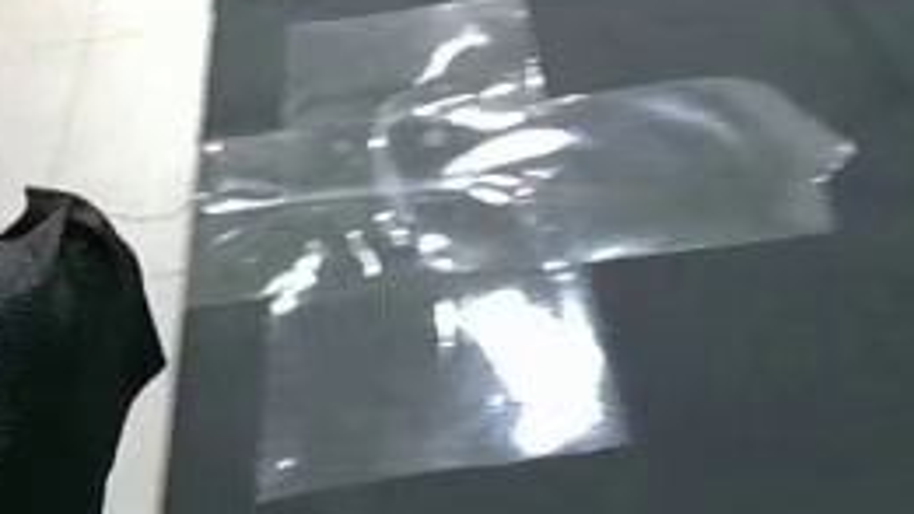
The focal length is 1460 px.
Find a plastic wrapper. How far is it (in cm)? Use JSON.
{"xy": [414, 229], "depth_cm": 29.0}
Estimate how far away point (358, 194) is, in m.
0.302
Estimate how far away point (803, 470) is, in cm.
22.9
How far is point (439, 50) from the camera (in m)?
0.350
